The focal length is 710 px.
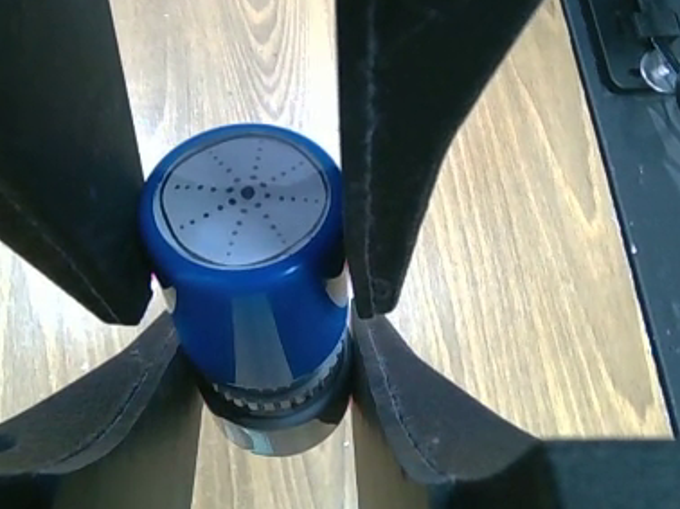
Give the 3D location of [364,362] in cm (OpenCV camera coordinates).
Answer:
(0.3, 1.6, 10.3)

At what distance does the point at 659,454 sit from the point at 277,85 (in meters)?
0.371

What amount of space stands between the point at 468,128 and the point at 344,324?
31.3 centimetres

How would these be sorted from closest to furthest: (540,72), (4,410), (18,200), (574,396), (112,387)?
(18,200) → (112,387) → (4,410) → (574,396) → (540,72)

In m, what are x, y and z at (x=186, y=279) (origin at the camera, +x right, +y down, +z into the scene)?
(-0.018, 0.003, 0.082)

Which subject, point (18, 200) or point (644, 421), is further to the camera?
point (644, 421)

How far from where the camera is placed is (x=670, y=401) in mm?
386

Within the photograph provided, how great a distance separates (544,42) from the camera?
43.0cm

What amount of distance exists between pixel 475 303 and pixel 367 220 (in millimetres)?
317

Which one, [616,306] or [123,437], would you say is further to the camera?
[616,306]

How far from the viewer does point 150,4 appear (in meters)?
0.384

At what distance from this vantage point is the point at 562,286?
389 mm

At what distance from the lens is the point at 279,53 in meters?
0.392

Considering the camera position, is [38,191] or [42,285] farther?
[42,285]

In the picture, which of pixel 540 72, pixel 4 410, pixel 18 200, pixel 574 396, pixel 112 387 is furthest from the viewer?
pixel 540 72

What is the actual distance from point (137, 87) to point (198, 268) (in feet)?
1.043

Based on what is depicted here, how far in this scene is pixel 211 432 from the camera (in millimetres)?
333

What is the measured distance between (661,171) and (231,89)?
0.841 feet

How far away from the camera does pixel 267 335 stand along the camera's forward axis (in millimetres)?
91

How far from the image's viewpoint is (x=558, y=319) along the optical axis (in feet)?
1.260

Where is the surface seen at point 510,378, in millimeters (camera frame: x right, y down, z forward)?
(87, 64, 370)

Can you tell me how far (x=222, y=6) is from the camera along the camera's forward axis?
15.44 inches
